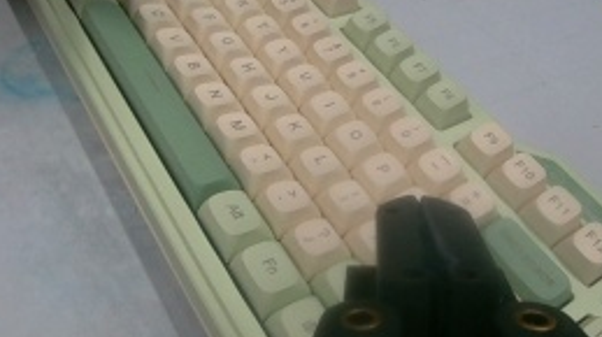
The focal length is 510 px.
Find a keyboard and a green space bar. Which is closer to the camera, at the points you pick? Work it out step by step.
Keyboard: pixel (282, 117), depth: about 19.4 cm
Green space bar: pixel (198, 170), depth: about 17.2 cm
Compare the depths: 17.2 < 19.4
Answer: green space bar
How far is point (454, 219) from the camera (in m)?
0.096
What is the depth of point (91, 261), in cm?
17.4
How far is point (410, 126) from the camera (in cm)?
19.9
